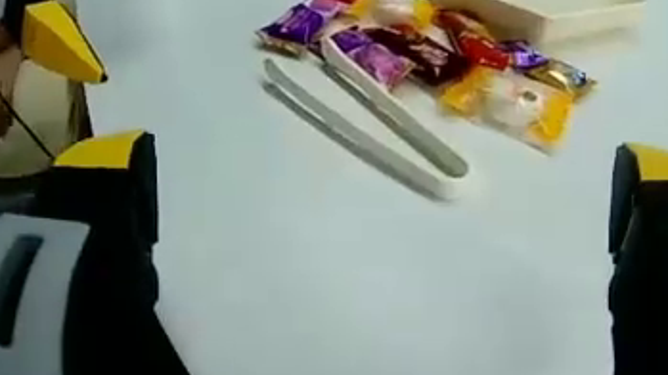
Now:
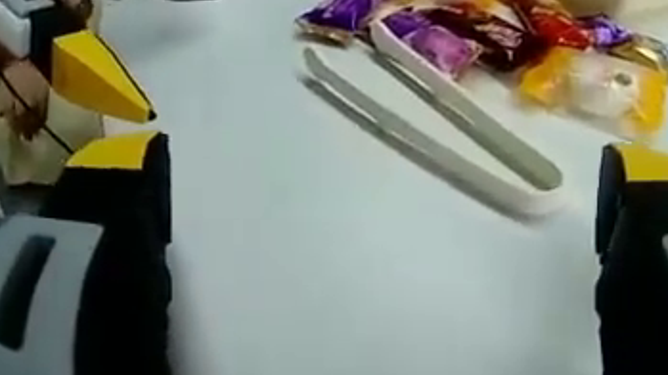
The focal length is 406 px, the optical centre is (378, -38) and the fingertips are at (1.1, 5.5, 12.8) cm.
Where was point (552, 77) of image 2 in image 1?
[470, 91]
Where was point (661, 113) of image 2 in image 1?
[562, 127]
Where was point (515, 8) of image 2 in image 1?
[448, 31]
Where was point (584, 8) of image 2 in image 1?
[508, 34]
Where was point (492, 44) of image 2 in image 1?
[423, 62]
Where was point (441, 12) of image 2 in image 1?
[382, 32]
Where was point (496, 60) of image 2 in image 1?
[425, 75]
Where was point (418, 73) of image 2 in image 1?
[359, 83]
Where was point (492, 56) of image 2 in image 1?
[422, 72]
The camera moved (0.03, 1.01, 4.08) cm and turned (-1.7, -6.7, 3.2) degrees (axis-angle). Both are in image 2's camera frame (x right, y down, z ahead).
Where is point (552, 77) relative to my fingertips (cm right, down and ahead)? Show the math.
Match in image 1: (470, 91)
Lens distortion: too large to triangulate
Depth by eye ≈ 17.1 cm
Right of the camera ≈ 8.1 cm
Down from the camera ≈ 5.3 cm
From the fingertips = (right, down, depth) - fingertips = (8.1, 5.3, 17.1) - (1.1, 5.5, 12.8) = (7.0, -0.2, 4.3) cm
If I closed now, would that point be between the fingertips? no
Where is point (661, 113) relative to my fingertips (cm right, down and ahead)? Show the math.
Match in image 1: (562, 127)
Lens distortion: too large to triangulate
Depth by eye ≈ 13.9 cm
Right of the camera ≈ 12.6 cm
Down from the camera ≈ 6.7 cm
From the fingertips = (right, down, depth) - fingertips = (12.6, 6.7, 13.9) - (1.1, 5.5, 12.8) = (11.5, 1.2, 1.1) cm
If I closed now, would that point be between the fingertips? no
